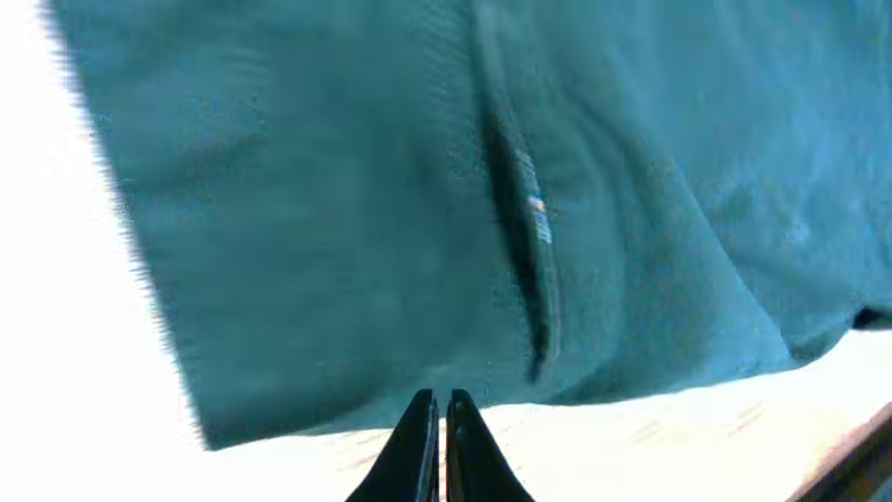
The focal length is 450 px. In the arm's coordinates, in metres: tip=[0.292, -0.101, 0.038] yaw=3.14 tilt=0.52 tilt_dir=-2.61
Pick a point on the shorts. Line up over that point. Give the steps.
Shorts: at (417, 209)
Where the gripper would land: (372, 331)
Offset right in the image ≈ 0.014 m
Offset up in the image ≈ 0.037 m
Image right, in the arm's axes = (cos(yaw), sin(yaw)) = (cos(3.14), sin(3.14)) = (-1.000, 0.002)
Image up, in the arm's axes = (-sin(yaw), cos(yaw)) = (-0.002, -1.000)
Move = offset right × image right + offset up × image up = 0.014 × (-1.000, 0.002) + 0.037 × (-0.002, -1.000) = (-0.014, -0.037) m
New position = tip + move = (0.292, -0.101) + (-0.014, -0.037) = (0.278, -0.138) m
Distance to move = √((-0.014)² + (-0.037)²) = 0.040 m
Already lined up (within 0.02 m)? 0.040 ≥ 0.02, so no
